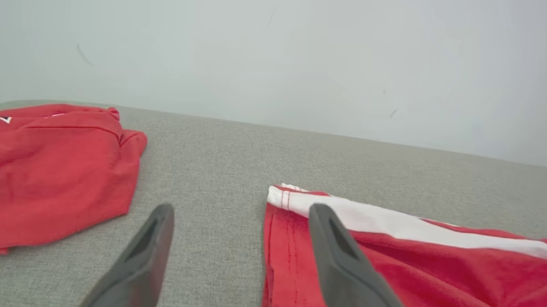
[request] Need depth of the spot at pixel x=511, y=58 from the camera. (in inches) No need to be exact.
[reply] About 25 inches
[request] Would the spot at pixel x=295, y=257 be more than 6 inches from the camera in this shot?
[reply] Yes
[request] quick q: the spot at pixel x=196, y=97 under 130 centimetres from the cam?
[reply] Yes
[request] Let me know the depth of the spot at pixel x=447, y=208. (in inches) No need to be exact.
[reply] About 13 inches
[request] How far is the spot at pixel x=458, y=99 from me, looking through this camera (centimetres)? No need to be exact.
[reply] About 66 centimetres
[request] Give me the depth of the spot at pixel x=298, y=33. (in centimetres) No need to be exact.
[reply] About 58 centimetres
